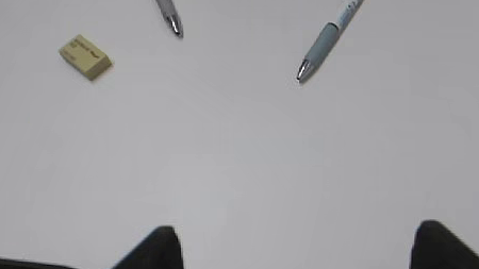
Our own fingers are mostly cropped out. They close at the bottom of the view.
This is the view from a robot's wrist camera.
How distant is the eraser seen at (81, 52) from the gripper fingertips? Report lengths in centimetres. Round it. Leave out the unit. 33
